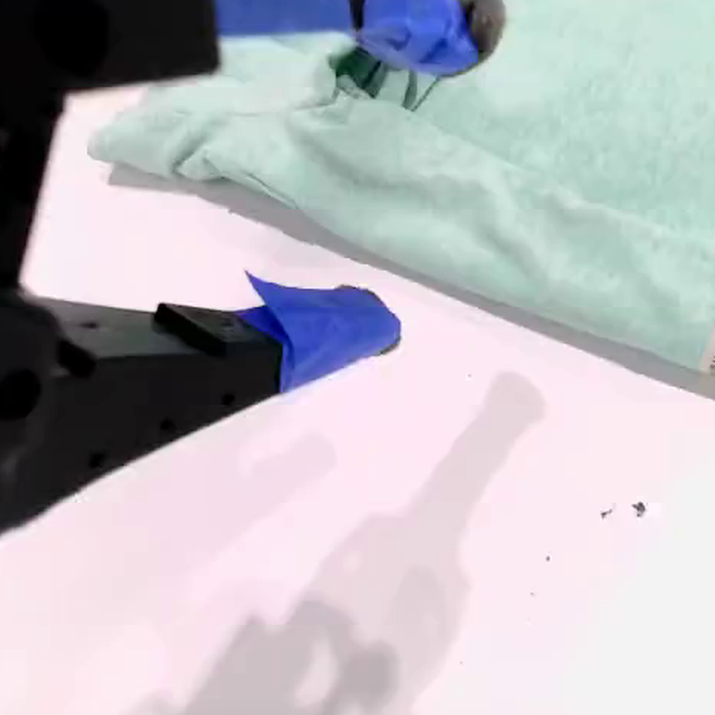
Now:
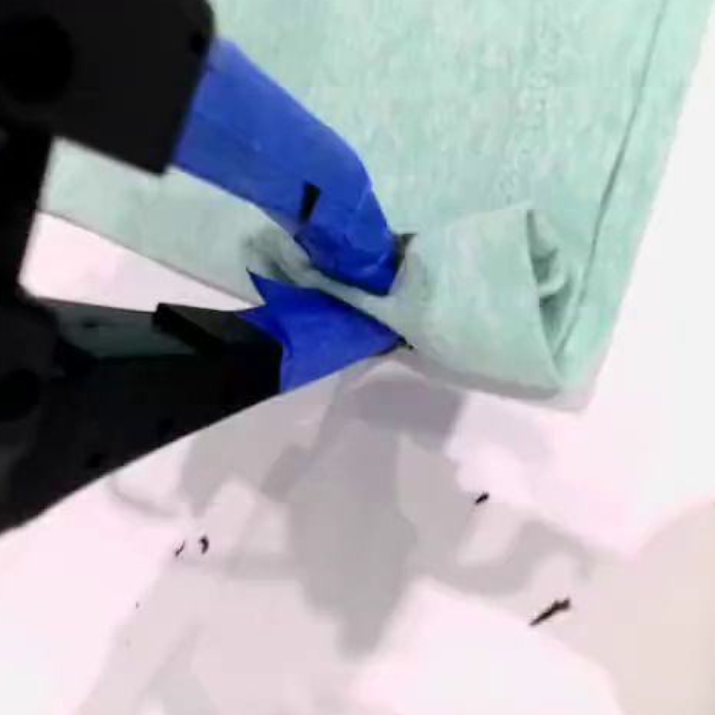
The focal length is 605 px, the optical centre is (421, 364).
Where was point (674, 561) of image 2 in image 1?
out of view
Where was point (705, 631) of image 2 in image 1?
out of view
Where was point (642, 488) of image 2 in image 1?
out of view
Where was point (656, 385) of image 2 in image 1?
out of view
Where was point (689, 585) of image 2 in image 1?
out of view
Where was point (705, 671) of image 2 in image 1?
out of view
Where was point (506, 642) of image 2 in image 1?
out of view
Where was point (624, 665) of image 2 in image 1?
out of view
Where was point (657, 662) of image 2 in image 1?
out of view
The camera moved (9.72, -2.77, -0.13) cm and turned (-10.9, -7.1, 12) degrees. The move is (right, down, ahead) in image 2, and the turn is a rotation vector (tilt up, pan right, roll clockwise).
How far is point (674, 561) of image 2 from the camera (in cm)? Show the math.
Match in image 1: out of view, so can't triangulate
Estimated depth ≈ 6.9 cm
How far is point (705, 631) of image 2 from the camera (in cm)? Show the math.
Match in image 1: out of view, so can't triangulate
Estimated depth ≈ 6.7 cm
